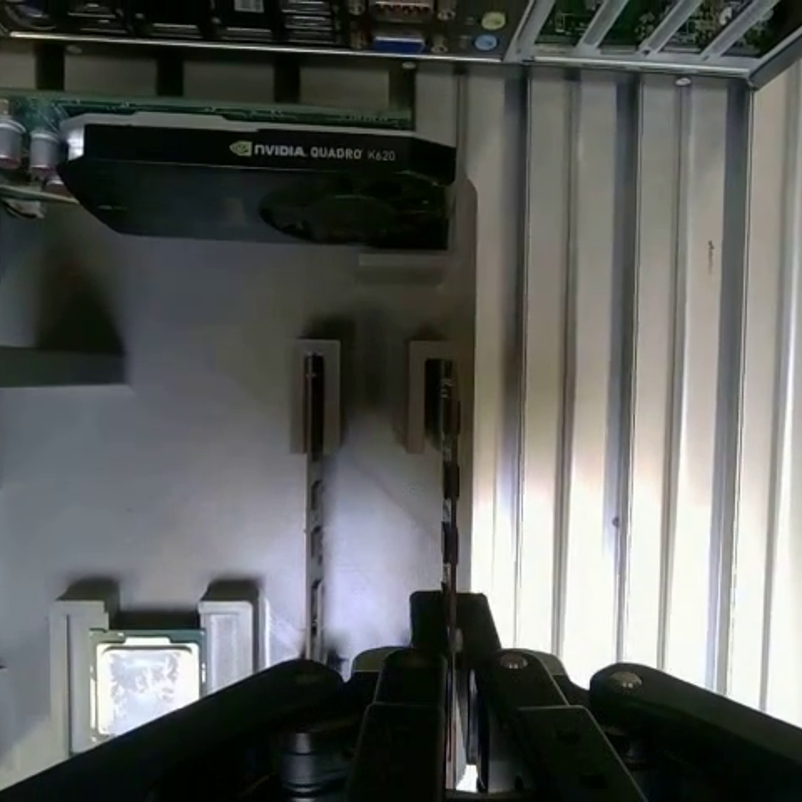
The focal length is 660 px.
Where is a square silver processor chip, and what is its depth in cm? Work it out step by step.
Pixel: (147, 675)
Edges: (92, 686), (203, 686)
Apparent size = 203 - 92 = 111 px
Real size: about 3.6 cm
Distance from the camera = focal length * real size / apparent size = 660 * 3.6 / 111 = 21.4 cm
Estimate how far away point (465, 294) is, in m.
0.222
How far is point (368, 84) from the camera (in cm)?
22.0
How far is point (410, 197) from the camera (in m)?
0.162
